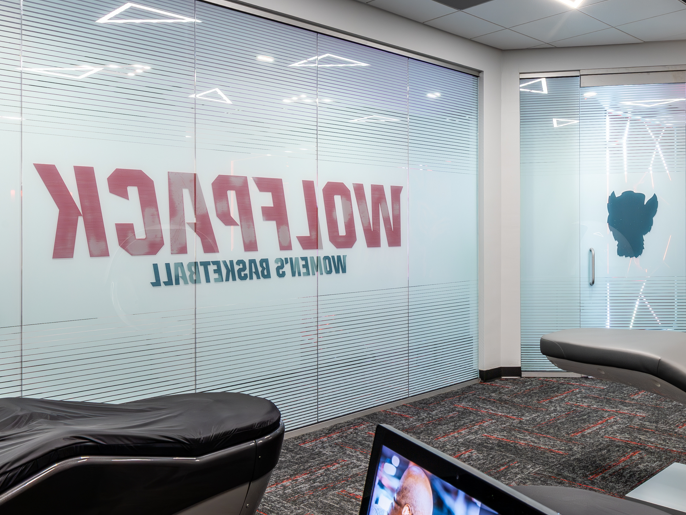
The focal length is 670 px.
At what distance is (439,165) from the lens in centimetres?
520

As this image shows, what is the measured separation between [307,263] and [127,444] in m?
2.42

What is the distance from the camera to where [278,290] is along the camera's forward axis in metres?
4.17

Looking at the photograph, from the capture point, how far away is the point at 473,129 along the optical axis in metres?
5.53

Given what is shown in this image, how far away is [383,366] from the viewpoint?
483 centimetres

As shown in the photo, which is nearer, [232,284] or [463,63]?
[232,284]

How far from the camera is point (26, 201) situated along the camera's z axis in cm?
321

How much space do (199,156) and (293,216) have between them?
2.37 feet

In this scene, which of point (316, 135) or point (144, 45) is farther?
point (316, 135)

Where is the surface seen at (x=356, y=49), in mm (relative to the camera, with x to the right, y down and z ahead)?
(97, -1452, 4606)

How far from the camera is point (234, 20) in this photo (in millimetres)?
3936

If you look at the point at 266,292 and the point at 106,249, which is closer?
the point at 106,249

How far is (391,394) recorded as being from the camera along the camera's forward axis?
193 inches

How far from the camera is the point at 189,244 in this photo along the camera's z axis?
376cm

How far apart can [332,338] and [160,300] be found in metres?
1.25

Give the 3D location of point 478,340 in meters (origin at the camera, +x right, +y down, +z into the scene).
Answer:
(1.13, 0.68, 5.58)

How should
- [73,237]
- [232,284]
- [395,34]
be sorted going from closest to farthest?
[73,237] → [232,284] → [395,34]

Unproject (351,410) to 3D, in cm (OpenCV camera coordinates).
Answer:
(7, 101, 460)

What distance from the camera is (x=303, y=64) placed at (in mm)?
4287

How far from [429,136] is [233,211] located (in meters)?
1.88

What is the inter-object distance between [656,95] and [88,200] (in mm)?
4517

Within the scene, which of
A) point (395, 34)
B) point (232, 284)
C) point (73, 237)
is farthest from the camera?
point (395, 34)

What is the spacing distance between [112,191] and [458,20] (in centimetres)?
283
